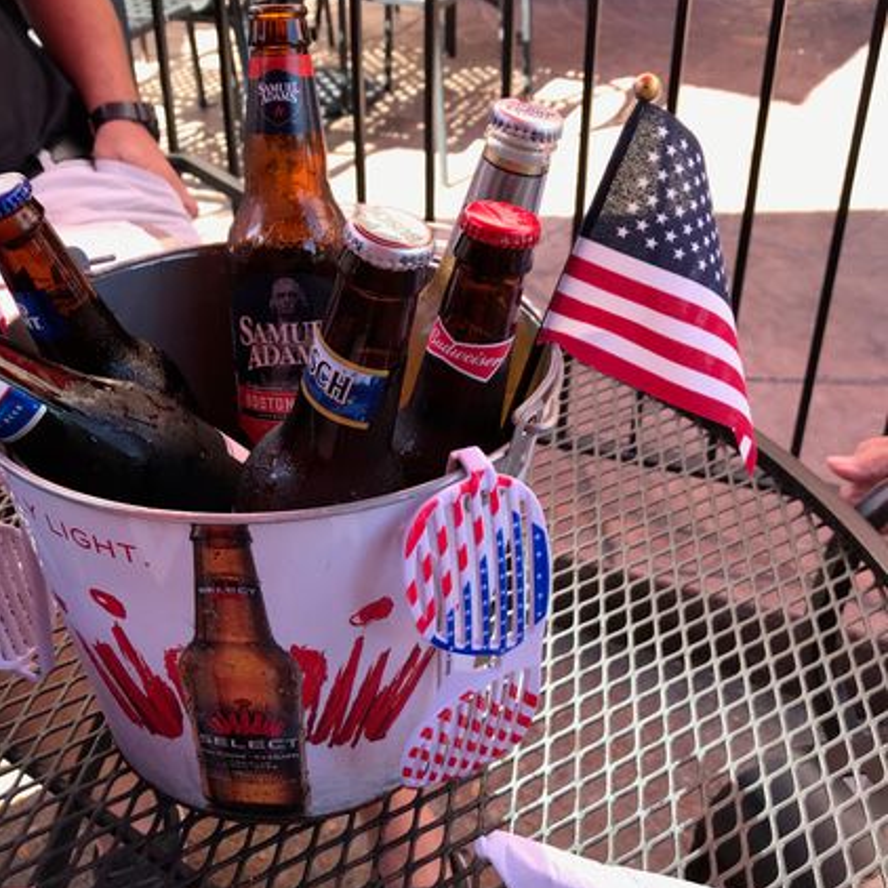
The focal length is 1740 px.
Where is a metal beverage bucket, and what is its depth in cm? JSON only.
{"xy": [291, 558], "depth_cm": 61.1}
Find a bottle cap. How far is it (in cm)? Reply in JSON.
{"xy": [522, 135], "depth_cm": 69.1}
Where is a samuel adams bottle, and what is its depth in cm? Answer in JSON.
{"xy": [280, 219], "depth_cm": 82.5}
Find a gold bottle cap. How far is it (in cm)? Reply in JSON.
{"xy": [388, 238], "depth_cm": 62.9}
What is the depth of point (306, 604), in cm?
62.7
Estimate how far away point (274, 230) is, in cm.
82.2
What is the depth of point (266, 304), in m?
0.794
